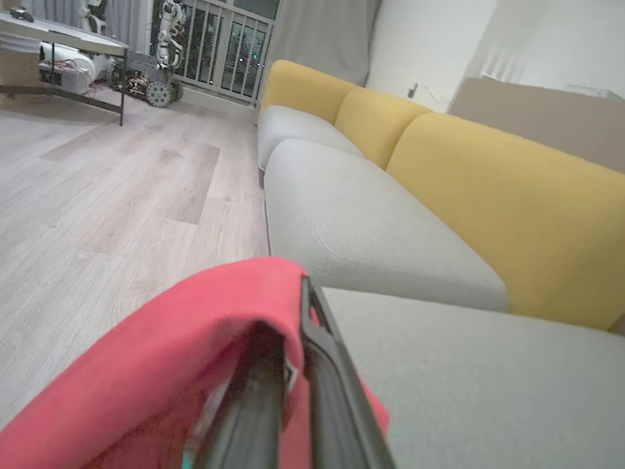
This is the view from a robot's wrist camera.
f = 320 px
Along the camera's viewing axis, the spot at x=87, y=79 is 2.51m out.
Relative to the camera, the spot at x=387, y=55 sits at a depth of 2.91m.
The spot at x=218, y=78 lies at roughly 3.60m from the camera.
